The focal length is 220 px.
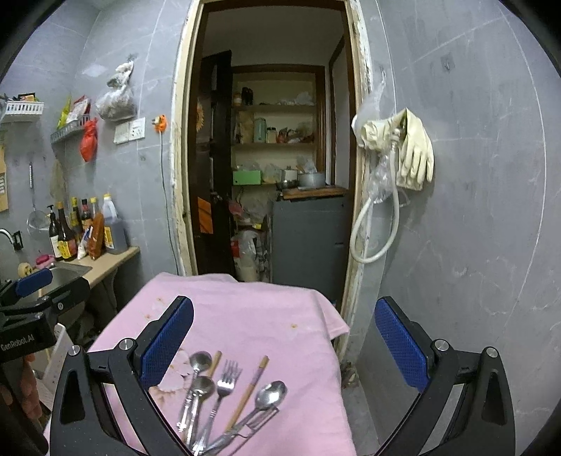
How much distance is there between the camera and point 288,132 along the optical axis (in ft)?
6.278

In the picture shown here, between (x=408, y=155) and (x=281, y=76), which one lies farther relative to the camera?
(x=281, y=76)

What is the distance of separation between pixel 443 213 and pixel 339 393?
0.511 meters

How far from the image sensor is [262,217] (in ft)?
6.939

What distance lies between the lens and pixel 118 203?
74.3cm

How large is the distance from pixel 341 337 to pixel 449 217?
82.0 cm

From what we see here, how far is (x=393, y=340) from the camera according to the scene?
0.271ft

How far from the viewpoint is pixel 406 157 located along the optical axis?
1.580 feet

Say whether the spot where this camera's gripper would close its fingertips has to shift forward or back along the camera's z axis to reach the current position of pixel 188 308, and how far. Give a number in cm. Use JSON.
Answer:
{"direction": "back", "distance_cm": 2.9}

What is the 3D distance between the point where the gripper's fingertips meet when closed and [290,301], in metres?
0.395

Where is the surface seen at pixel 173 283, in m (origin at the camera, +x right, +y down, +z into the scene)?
(-0.301, 0.129, 0.536)

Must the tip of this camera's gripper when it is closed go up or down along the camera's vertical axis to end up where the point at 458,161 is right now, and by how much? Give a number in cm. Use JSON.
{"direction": "up", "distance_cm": 22.5}

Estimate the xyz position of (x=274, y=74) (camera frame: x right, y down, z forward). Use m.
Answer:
(-0.076, -1.585, 1.677)

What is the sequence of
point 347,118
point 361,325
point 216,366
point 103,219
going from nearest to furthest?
point 216,366, point 103,219, point 361,325, point 347,118

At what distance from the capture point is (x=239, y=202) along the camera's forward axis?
211.6 cm

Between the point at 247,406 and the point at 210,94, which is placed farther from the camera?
the point at 210,94

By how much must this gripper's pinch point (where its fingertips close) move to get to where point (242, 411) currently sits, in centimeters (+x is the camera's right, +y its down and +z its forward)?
(-5.9, 21.8, 10.3)

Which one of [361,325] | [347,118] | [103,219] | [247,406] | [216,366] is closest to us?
[247,406]

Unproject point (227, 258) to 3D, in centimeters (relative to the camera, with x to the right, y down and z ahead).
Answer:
(-43.8, 17.5, 167.4)

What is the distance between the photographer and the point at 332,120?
1.652 metres

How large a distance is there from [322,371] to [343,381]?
36.33 inches

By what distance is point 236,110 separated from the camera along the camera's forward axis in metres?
1.778

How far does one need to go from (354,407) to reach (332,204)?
111.4 centimetres

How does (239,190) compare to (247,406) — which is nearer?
(247,406)

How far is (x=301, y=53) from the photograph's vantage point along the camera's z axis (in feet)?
4.980

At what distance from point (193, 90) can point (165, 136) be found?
9.78 inches

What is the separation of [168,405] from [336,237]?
3.754 ft
